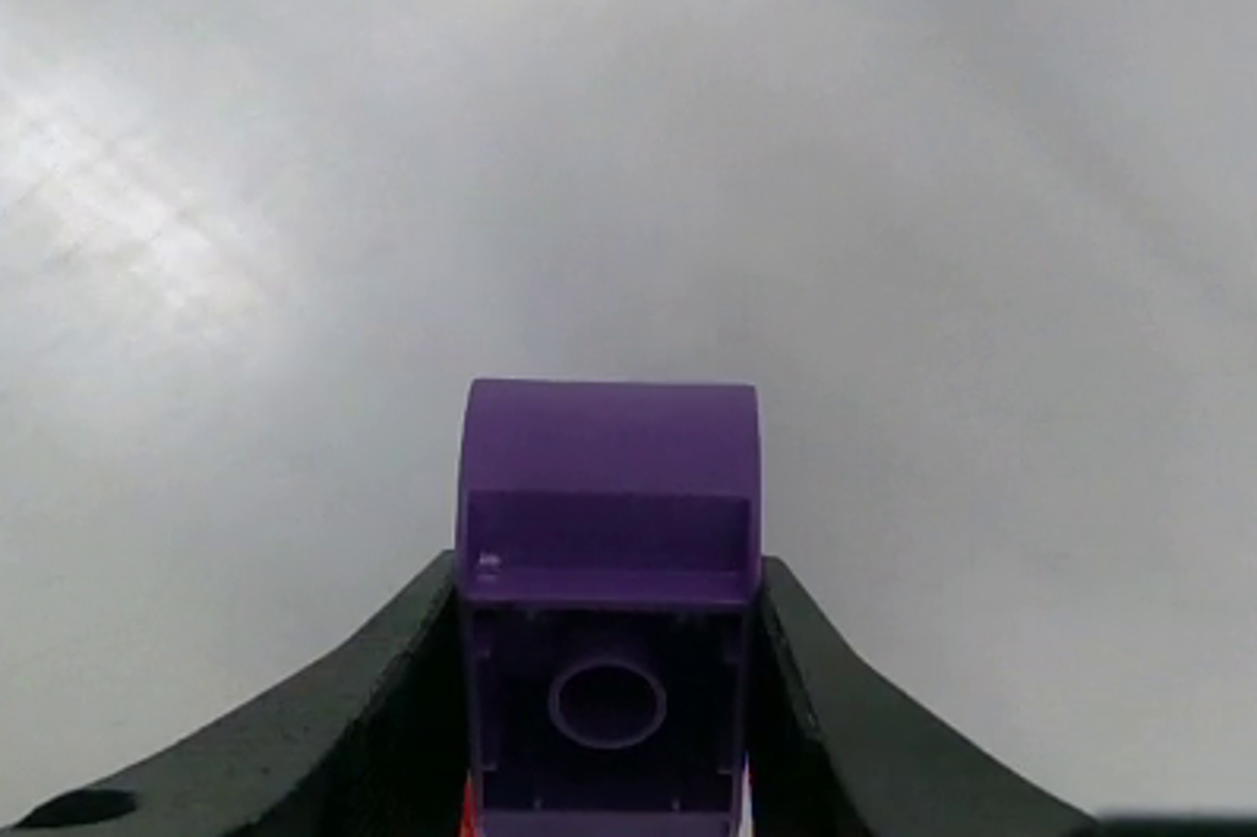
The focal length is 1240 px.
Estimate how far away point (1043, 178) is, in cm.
22.0
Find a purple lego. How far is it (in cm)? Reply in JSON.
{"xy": [607, 614], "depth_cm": 12.8}
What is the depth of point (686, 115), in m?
0.209
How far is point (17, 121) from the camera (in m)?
0.197
